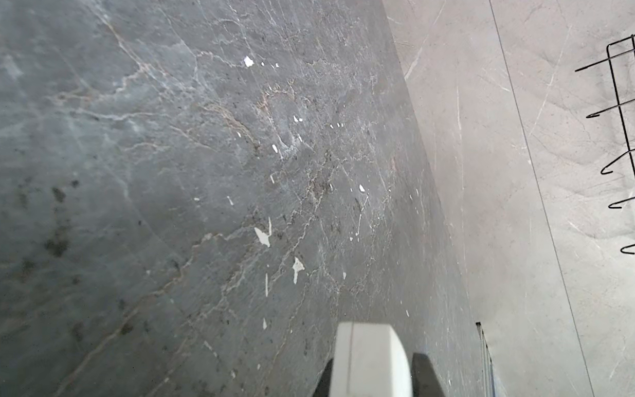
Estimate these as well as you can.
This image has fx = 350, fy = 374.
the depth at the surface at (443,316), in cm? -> 39.7 cm
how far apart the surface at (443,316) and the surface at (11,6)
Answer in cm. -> 41.6 cm
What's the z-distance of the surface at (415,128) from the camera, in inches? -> 21.9 in
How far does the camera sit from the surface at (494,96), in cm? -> 58.9 cm
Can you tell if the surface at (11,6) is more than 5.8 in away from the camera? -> No
